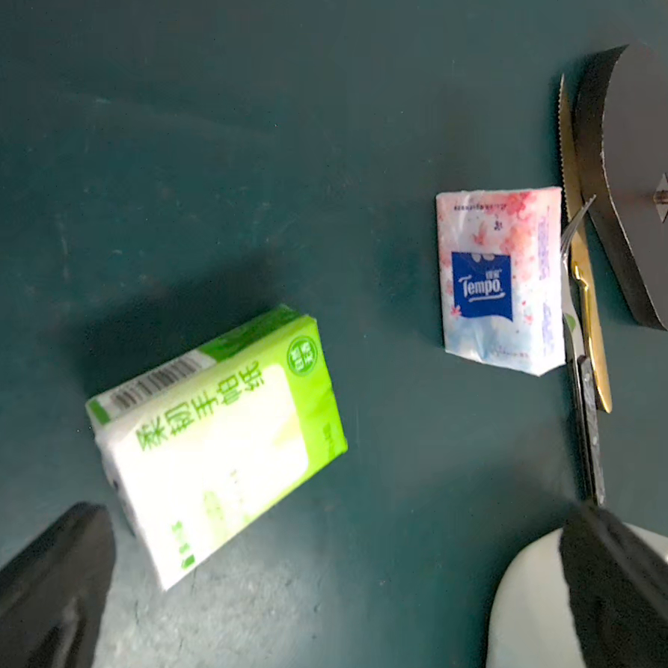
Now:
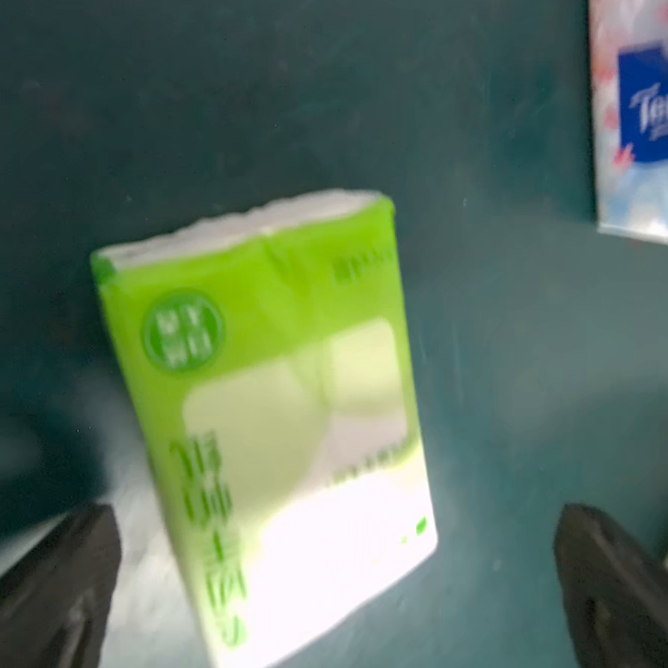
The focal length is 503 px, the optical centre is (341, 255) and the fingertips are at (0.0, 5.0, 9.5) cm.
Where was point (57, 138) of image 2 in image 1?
[152, 301]
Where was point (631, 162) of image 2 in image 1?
[460, 315]
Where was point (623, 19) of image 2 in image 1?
[453, 235]
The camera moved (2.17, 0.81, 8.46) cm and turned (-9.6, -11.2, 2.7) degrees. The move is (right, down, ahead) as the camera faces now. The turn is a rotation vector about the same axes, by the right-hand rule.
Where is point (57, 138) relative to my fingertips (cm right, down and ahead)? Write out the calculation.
Same point in image 1: (152, 301)
Lens distortion: small
Corrected for the turn = (152, 301) rotated by (9.6, 11.2, -2.7) degrees = (259, 222)
Disparity in x = 259 - 57 = 202 px
Pixels from centre = 259 - 341 = -82 px
Depth = (focal length * move right - pixels from centre * move ahead) / disparity = (503 * 2.17 - (-82) * 8.46) / 202 = (1091.51 - (-693.72)) / 202 = 1785.23 / 202 = 8.8 cm
Right of the camera: about -5.0 cm
Down from the camera: about -1.9 cm
From the fingertips = (right, down, depth) - fingertips = (-5.0, -1.9, 8.8) - (0.0, 5.0, 9.5) = (-5.0, -6.9, -0.7) cm
Between the fingers? no
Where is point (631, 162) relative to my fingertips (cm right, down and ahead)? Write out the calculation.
Same point in image 1: (460, 315)
Lens distortion: small
Corrected for the turn = (460, 315) rotated by (9.6, 11.2, -2.7) degrees = (570, 223)
Disparity in x = 570 - 631 = -61 px
Pixels from centre = 570 - 341 = 229 px
Depth = (focal length * move right - pixels from centre * move ahead) / disparity = (503 * 2.17 - 229 * 8.46) / (-61) = (1091.51 - 1937.34) / (-61) = -845.83 / (-61) = 13.9 cm
Right of the camera: about 8.0 cm
Down from the camera: about -2.4 cm
From the fingertips = (right, down, depth) - fingertips = (8.0, -2.4, 13.9) - (0.0, 5.0, 9.5) = (8.0, -7.4, 4.4) cm
Between the fingers? no
